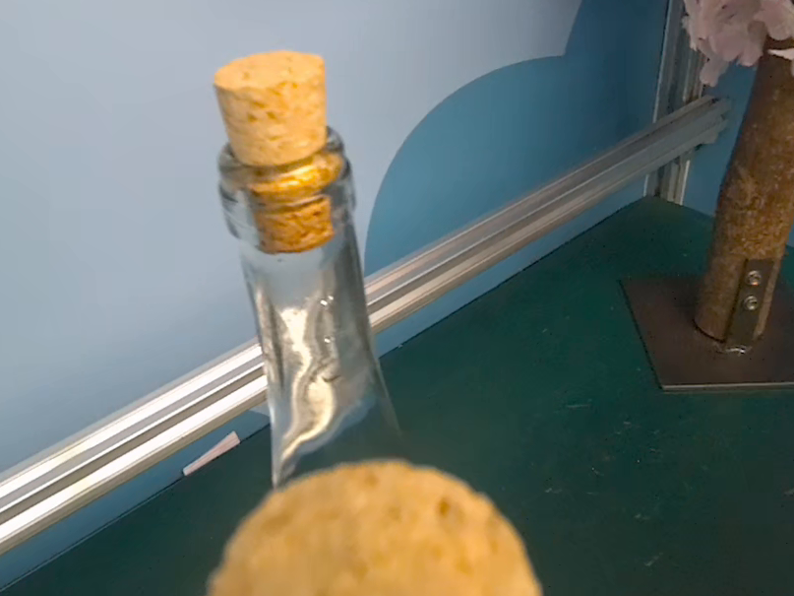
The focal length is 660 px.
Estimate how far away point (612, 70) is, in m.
0.66
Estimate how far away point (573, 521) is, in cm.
43.6
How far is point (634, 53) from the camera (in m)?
0.67
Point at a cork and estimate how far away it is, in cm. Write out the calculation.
Pixel: (268, 87)
Endpoints: (221, 114), (324, 104)
Apparent span = √((324 - 221)² + (114 - 104)²) = 103 px
Real span ≈ 2.0 cm
Depth = focal length × real span / apparent span = 660 × 2.0 / 103 = 12.8 cm
